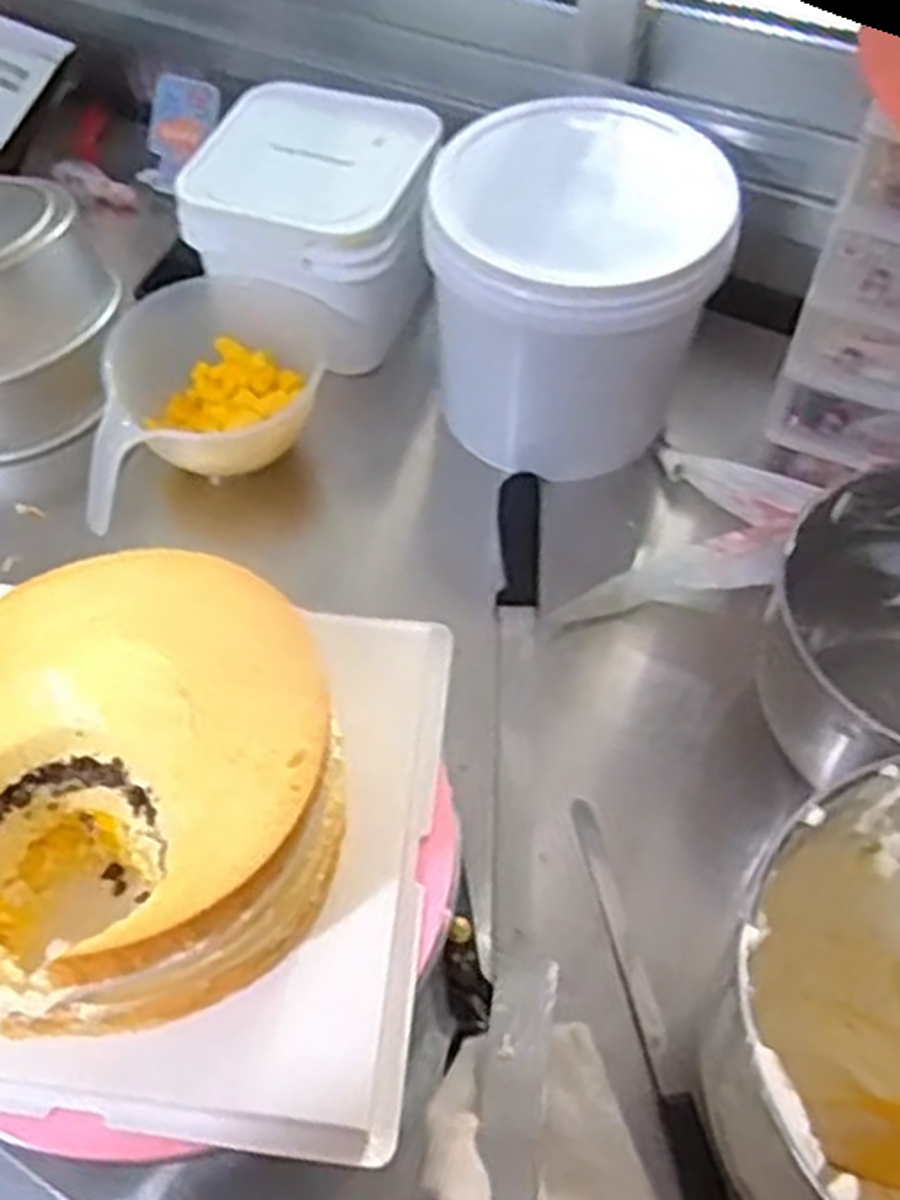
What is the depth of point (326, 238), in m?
0.83
